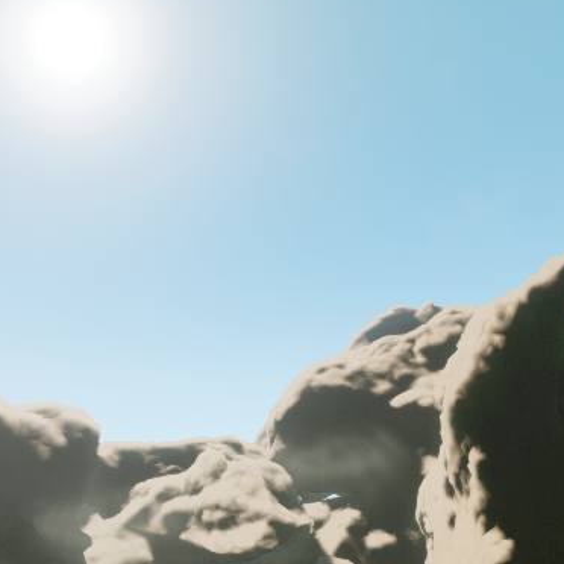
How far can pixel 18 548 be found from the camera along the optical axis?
208 ft

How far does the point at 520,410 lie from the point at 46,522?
65.9 m

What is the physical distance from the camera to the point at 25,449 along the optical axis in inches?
2815

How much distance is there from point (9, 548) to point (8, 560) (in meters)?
3.00

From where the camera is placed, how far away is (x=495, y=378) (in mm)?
33476

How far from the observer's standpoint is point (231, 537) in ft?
260

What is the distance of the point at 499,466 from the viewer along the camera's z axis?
103 ft

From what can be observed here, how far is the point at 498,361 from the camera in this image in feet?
110

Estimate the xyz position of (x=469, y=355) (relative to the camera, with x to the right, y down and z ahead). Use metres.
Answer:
(14.29, 5.68, 35.60)

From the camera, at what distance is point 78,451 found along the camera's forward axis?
75873mm

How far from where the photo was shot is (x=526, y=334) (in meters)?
33.0

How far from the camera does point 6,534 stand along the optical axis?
62997 mm

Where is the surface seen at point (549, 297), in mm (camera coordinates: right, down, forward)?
(18649, 1212, 32391)

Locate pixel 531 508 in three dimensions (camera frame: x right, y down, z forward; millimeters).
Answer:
(16494, 14996, 30344)
